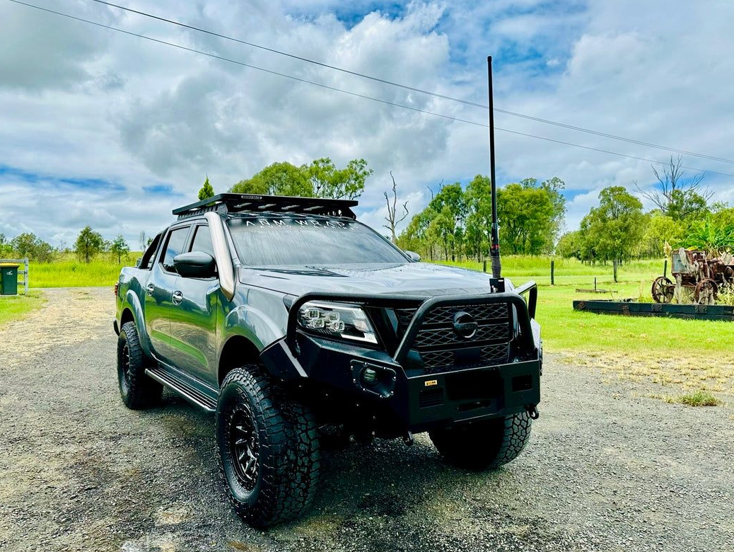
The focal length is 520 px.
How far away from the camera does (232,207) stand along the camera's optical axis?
4178 millimetres

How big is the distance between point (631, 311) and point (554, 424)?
897 centimetres

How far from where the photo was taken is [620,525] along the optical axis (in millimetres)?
2988

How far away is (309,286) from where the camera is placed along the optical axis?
2.86 m

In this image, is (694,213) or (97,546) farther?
(694,213)

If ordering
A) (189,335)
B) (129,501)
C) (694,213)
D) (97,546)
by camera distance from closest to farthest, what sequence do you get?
(97,546) → (129,501) → (189,335) → (694,213)

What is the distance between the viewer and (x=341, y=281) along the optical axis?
2.97 meters

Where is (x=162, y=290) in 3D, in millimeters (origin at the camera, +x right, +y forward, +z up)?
(-1793, 4538, -127)

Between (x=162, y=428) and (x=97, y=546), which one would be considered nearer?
(x=97, y=546)

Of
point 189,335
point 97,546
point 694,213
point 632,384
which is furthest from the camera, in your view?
point 694,213

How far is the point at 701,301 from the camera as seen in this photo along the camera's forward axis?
1336cm

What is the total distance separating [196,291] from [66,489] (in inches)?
59.9

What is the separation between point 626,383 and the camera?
20.9ft

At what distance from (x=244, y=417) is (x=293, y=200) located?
204cm

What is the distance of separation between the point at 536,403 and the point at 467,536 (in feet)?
2.64

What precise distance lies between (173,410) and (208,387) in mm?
1758

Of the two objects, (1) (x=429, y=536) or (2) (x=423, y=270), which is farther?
(2) (x=423, y=270)

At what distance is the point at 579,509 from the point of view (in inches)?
125

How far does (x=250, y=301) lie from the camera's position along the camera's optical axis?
3170 mm

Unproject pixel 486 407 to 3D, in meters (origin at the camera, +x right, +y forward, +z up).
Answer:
(0.62, 2.77, -0.69)

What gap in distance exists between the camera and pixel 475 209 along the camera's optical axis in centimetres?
5364

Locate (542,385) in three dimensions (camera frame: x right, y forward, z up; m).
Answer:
(2.08, 6.35, -1.30)

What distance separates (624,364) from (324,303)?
6.12m
